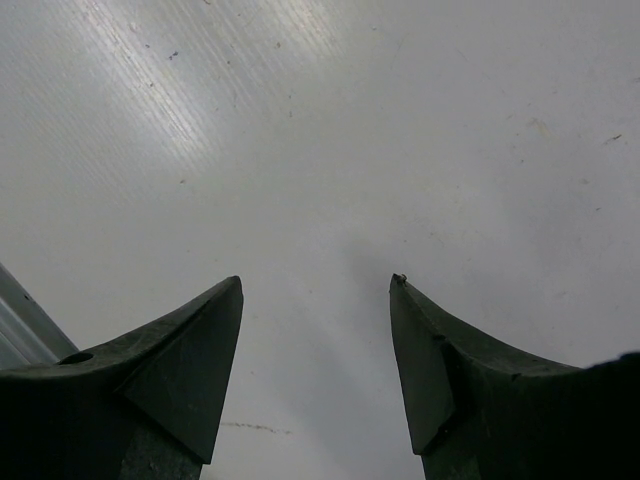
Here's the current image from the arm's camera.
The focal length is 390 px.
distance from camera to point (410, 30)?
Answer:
I'd say 8.9 inches.
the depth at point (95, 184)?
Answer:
9.8 inches or so.
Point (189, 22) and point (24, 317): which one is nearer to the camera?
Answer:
Should be point (189, 22).
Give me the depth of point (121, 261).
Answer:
It's roughly 10.3 inches from the lens.
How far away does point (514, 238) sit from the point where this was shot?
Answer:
Approximately 9.9 inches.
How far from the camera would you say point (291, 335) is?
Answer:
That's 10.6 inches.
